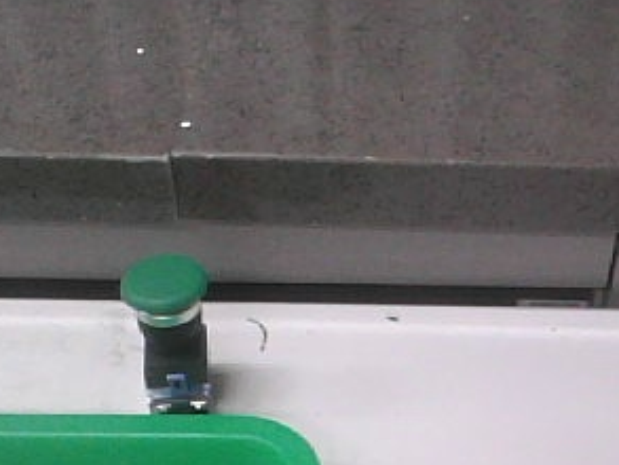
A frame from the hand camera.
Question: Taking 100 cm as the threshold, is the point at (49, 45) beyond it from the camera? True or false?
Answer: false

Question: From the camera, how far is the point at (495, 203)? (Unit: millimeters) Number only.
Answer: 512

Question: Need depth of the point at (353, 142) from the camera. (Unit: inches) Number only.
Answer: 20.3

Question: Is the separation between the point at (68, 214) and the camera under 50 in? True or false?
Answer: true

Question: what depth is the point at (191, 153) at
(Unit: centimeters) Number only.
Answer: 51.2

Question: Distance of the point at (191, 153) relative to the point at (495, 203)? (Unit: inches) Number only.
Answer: 5.9

